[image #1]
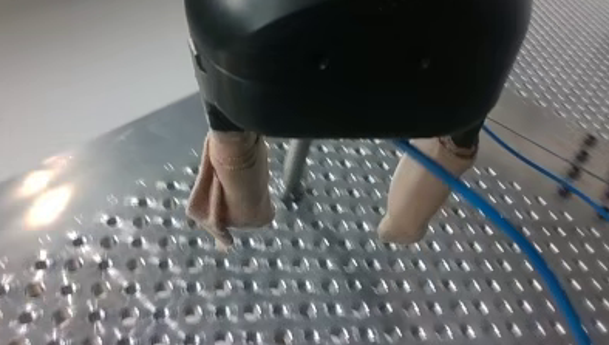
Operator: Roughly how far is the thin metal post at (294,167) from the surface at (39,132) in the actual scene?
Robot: Approx. 15.9 cm.
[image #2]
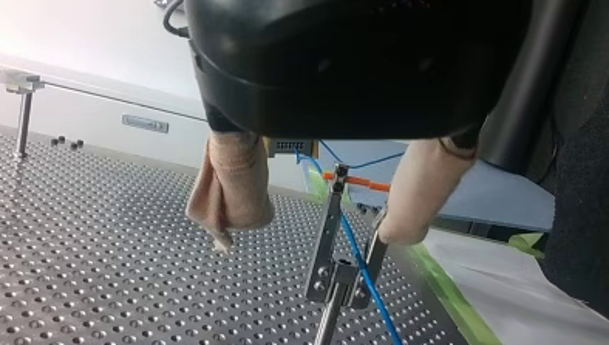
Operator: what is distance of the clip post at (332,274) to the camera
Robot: Approx. 20.8 cm.
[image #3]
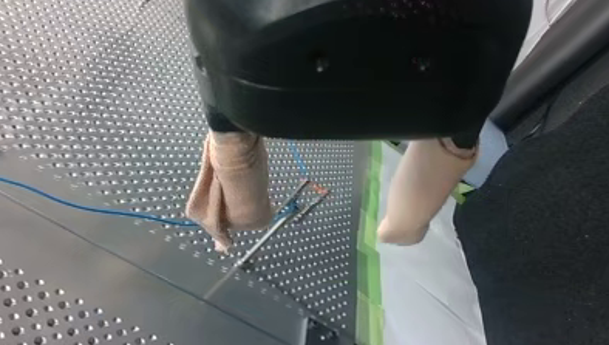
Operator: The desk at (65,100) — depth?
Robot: Approx. 61.2 cm.
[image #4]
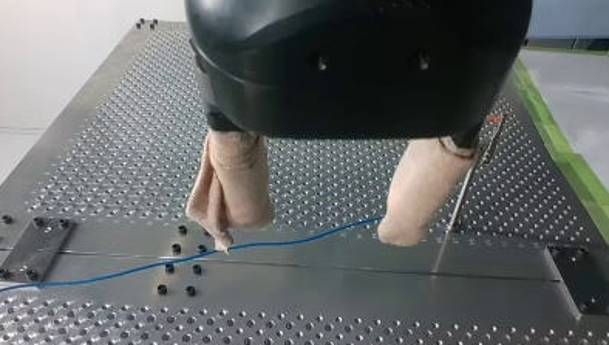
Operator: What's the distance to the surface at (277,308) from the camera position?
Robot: Approx. 48.9 cm.
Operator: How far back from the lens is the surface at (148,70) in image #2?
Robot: Approx. 145.4 cm.
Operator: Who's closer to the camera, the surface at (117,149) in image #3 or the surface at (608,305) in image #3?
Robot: The surface at (117,149) in image #3.
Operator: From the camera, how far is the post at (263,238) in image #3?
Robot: Approx. 58.2 cm.
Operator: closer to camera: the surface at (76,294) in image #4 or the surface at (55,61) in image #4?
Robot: The surface at (76,294) in image #4.
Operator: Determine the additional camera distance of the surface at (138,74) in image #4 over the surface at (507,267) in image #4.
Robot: Approx. 33.3 cm.
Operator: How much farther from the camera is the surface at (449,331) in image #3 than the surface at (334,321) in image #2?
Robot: 59.3 cm.
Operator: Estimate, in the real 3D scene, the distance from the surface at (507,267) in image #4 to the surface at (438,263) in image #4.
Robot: Approx. 8.2 cm.
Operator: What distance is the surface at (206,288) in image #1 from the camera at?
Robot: Approx. 23.5 cm.
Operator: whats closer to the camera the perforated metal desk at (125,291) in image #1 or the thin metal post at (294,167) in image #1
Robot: The perforated metal desk.
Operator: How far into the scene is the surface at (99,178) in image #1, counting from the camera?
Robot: Approx. 27.2 cm.
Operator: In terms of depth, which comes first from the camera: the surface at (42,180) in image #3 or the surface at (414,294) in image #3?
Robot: The surface at (42,180) in image #3.
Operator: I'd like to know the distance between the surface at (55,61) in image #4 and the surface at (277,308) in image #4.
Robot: Approx. 153.2 cm.
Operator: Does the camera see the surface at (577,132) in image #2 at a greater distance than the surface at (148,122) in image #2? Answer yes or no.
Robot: No.
